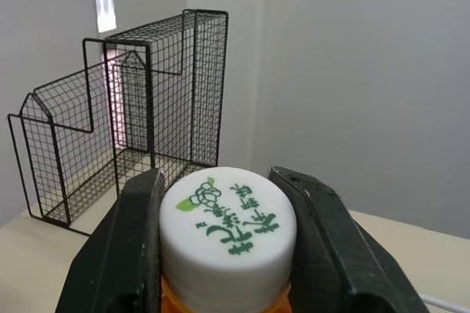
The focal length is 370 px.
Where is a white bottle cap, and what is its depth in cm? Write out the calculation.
Pixel: (227, 220)
Opposite edges: (161, 244), (293, 244)
Size in the image = 293 - 161 = 132 px
True size ≈ 2.7 cm
Depth = focal length * true size / size in the image = 370 * 2.7 / 132 = 7.6 cm
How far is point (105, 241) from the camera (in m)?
0.065
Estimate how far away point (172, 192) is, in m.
0.085
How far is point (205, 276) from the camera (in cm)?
7.0
